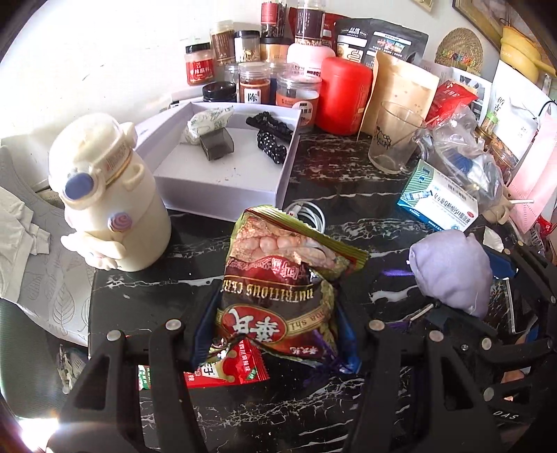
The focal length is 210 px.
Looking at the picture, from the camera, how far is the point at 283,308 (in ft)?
0.28

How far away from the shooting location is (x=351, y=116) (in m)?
0.41

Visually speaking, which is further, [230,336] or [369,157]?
[369,157]

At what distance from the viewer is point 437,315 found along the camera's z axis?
0.15 meters

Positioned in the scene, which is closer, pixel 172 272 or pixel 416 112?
pixel 172 272

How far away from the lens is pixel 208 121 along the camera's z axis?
0.33 metres

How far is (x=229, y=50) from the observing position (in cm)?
40.9

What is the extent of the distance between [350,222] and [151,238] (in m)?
0.27

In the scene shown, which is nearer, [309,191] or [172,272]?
[172,272]

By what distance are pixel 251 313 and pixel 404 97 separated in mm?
479

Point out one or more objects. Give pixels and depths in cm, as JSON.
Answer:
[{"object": "cream flask", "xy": [108, 195], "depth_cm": 14.2}, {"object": "white box", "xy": [223, 188], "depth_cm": 24.5}, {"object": "crumpled red-and-gold snack packet", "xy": [282, 282], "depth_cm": 9.0}, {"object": "black marble counter", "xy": [348, 195], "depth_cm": 33.7}]

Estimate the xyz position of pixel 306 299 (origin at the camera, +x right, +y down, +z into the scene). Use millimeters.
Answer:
(13, 32, 88)

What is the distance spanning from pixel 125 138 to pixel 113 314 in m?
0.21

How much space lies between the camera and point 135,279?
0.755 ft

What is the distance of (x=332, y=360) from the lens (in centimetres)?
7.9

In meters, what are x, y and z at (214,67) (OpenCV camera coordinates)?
(-0.166, -0.426, 0.446)

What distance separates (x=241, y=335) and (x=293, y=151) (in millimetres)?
329

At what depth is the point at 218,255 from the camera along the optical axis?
10.27 inches
